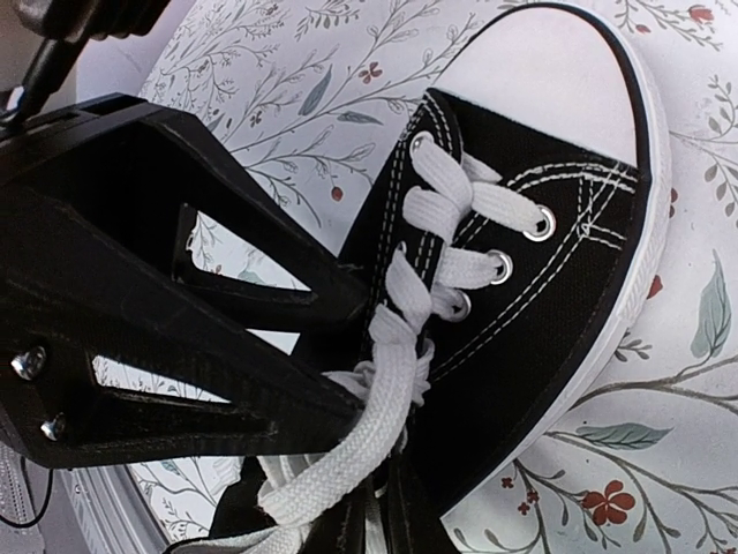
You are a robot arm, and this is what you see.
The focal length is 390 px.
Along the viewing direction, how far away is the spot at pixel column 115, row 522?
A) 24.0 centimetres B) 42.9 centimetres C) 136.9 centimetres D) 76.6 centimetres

A

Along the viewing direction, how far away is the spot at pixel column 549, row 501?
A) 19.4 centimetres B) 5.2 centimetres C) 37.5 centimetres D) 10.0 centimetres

D

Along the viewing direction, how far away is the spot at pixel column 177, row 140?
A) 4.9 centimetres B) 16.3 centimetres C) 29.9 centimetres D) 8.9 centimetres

D

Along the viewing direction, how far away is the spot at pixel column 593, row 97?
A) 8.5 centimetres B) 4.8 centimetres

A

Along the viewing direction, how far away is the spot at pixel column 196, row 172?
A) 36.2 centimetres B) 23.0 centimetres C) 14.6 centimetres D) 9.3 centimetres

D

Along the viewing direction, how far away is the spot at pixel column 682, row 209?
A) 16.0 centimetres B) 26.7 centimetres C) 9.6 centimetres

C

